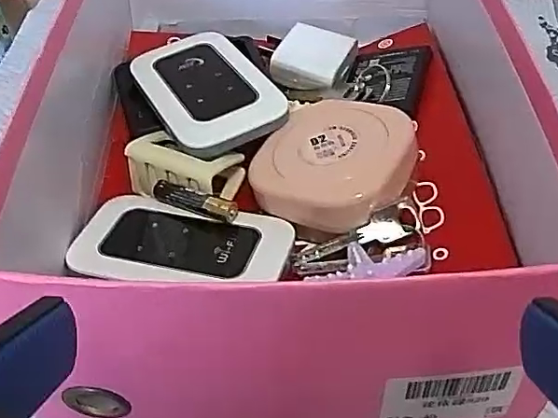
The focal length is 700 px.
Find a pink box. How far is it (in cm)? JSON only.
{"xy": [284, 369], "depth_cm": 22.2}
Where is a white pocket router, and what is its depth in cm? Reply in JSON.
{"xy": [181, 238], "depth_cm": 32.2}
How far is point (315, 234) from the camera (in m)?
0.33
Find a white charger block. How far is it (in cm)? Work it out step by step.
Position in the image: (313, 54)
Edges: (275, 50), (349, 70)
Apparent span = sqrt((349 - 275)^2 + (70 - 50)^2) = 77 px
Actual span: about 4.7 cm
Distance = focal length * actual span / apparent span = 700 * 4.7 / 77 = 42.7 cm
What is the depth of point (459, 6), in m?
0.38
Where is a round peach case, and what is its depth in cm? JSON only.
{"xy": [335, 163], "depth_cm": 32.8}
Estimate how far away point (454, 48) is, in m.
0.40
